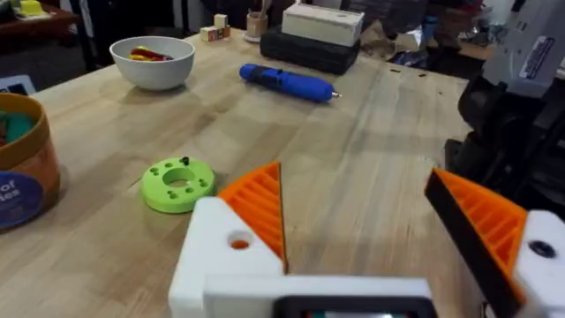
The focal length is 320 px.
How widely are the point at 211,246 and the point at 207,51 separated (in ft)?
2.631

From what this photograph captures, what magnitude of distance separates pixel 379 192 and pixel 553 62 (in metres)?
0.233

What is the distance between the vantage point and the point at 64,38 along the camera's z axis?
3.315 m

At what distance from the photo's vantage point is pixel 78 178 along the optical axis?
406mm

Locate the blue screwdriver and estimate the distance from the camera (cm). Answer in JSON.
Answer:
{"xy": [287, 84], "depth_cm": 64.8}

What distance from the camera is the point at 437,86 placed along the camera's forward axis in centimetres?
79.8

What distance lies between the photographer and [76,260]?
31.4 cm

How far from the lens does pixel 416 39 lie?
1.217 meters

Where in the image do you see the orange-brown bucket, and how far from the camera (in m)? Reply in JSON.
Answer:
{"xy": [18, 168], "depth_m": 0.306}

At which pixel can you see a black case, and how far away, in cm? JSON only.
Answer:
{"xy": [308, 49], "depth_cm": 78.1}

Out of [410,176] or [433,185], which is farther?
[410,176]

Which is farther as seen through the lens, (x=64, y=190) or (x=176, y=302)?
(x=64, y=190)

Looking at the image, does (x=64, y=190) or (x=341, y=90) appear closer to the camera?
(x=64, y=190)

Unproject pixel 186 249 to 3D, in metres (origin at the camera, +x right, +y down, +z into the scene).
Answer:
(-0.037, 0.034, 0.127)

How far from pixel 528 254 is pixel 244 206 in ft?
0.422

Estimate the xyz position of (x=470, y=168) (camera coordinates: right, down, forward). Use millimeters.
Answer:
(261, 8, 439)

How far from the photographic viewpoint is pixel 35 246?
0.321 m

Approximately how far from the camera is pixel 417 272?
342mm

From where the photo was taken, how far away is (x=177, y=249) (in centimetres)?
33.6

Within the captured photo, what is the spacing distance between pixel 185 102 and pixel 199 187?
27.4 cm
